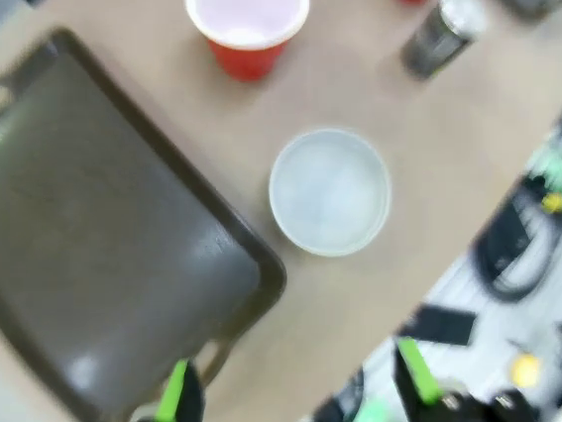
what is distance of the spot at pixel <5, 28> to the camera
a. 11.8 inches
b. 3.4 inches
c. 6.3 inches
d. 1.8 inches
a
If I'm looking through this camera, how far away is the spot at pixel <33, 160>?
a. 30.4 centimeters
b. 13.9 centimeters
a
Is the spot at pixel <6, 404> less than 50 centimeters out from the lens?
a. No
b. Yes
b
